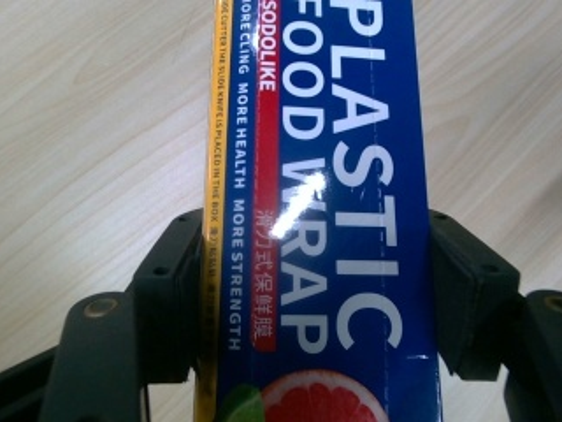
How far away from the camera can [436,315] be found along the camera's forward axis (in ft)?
0.281

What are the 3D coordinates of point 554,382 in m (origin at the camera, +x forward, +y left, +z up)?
(0.055, -0.039, -0.024)

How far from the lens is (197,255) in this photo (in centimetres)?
8.4

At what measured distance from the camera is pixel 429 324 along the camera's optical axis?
85 millimetres

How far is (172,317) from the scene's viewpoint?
7.0cm

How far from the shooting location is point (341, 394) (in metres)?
0.079

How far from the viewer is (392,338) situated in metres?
0.083

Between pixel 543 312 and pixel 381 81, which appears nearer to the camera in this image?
pixel 543 312

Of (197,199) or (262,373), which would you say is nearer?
(262,373)

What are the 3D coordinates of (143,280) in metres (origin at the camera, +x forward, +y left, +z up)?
(0.068, 0.025, -0.013)

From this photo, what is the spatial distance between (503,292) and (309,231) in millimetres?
40

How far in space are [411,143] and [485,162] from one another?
20.9cm

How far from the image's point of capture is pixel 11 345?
0.220m

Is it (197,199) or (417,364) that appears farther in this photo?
(197,199)

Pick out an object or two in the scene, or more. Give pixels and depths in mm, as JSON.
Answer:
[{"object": "box", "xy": [339, 132], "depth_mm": 94}]

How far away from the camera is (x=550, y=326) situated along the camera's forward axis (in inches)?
2.46

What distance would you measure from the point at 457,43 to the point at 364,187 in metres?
0.240
